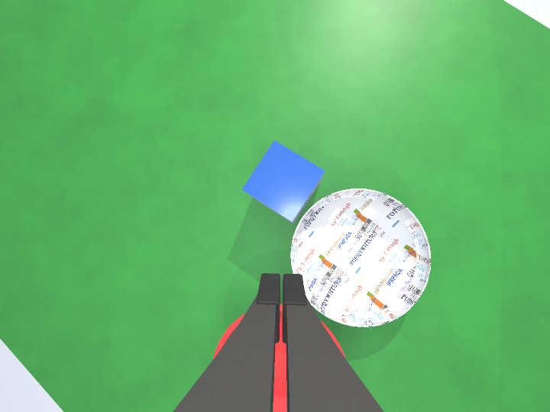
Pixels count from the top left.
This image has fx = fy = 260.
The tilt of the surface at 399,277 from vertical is 58°.
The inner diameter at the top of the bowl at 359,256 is 5 inches.
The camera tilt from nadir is 7°.
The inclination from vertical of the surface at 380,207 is 50°.
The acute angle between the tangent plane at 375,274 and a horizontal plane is 0°.
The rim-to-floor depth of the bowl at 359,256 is 1 inch.
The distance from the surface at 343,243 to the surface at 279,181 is 4 inches.
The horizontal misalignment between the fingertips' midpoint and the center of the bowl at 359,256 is 2 inches.
